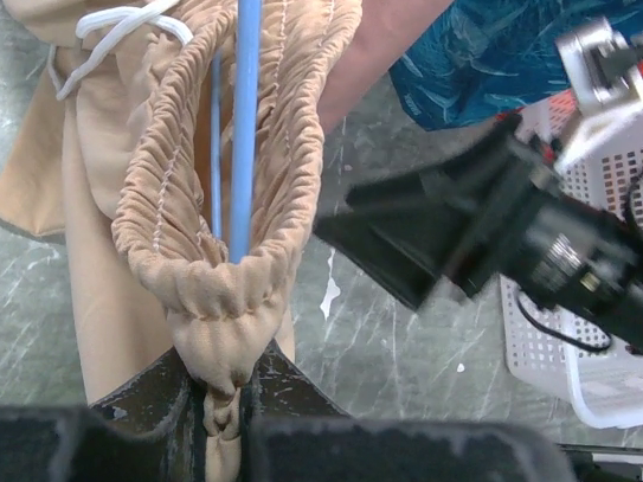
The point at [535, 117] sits 53cm from the camera.
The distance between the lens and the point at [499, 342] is 60cm.
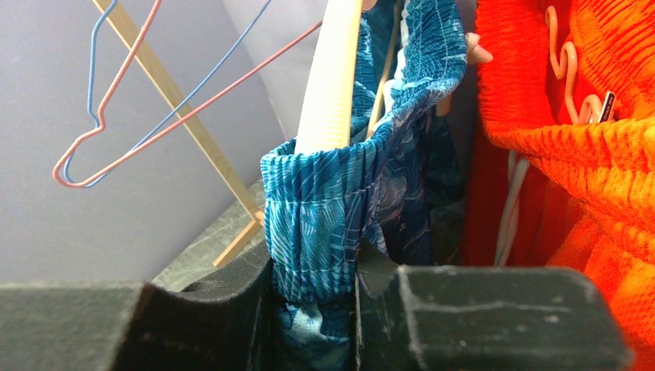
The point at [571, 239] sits 15cm from the camera.
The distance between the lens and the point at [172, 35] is 62cm.
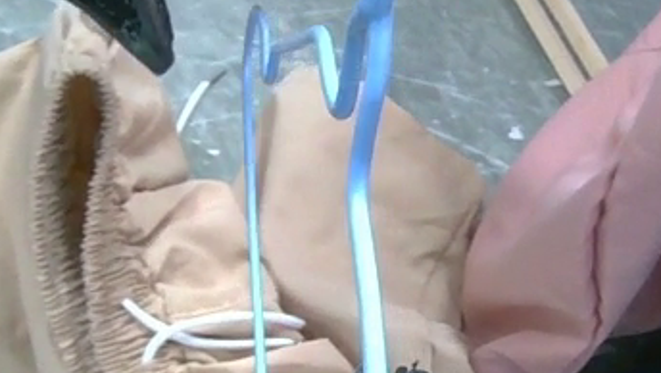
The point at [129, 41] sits 27cm from the camera.
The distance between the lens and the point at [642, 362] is 52cm.
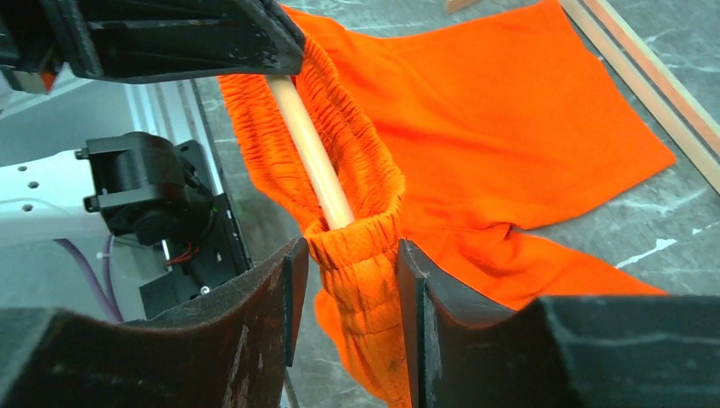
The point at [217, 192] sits 45cm from the camera.
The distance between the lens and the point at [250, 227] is 43cm.
